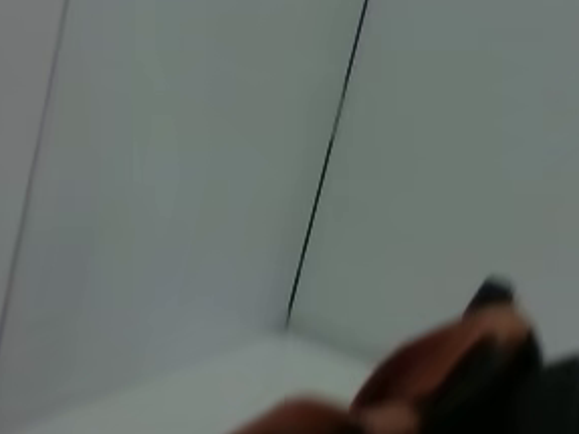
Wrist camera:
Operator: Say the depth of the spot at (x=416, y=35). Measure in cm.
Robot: The camera is 96.0 cm from the spot at (x=416, y=35).
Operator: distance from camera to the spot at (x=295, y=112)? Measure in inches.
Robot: Roughly 35.8 in from the viewpoint.
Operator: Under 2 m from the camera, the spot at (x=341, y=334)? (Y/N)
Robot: Y
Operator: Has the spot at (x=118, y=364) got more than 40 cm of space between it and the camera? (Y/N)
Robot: Y
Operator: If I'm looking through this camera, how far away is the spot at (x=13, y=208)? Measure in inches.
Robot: That's 24.3 in.
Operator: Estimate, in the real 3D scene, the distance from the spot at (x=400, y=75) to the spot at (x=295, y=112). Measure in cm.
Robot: 10.5 cm
